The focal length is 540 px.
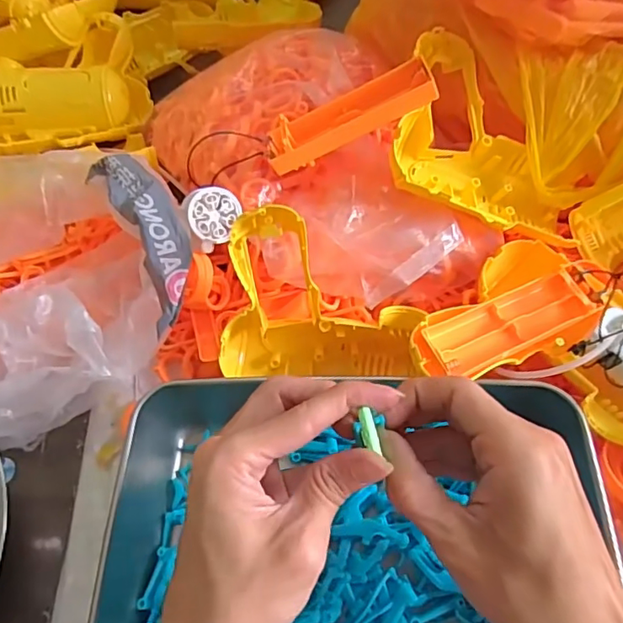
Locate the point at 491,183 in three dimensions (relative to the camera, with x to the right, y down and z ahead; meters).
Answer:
(0.122, -0.087, 0.366)

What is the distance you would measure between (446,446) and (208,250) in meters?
0.19

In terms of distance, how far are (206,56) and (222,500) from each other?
45.2cm

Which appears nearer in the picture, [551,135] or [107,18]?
[551,135]

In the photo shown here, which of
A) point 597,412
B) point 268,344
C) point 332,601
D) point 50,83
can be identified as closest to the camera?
point 332,601

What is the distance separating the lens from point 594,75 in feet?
1.07

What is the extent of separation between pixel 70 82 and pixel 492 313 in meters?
0.37

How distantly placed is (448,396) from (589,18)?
23.8cm

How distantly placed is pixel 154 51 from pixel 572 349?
0.45 metres

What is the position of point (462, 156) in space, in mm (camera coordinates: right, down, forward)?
(100, -102, 356)

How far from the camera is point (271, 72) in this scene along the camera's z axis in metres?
0.40

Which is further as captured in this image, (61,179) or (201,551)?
(61,179)

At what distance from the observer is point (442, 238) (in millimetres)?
325

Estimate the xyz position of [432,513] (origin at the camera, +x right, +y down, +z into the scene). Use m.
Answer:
(0.049, 0.082, 0.221)

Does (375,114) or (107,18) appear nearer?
(375,114)

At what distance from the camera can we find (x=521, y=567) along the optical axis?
0.677ft

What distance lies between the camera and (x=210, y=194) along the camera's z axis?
0.34 m

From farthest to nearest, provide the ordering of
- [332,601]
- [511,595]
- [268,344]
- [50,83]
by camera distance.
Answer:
[50,83]
[268,344]
[332,601]
[511,595]

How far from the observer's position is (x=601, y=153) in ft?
1.12

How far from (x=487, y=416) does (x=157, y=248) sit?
8.08 inches

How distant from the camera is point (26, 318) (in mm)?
331

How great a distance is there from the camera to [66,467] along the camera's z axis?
351 millimetres

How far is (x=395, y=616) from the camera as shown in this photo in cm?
28.3
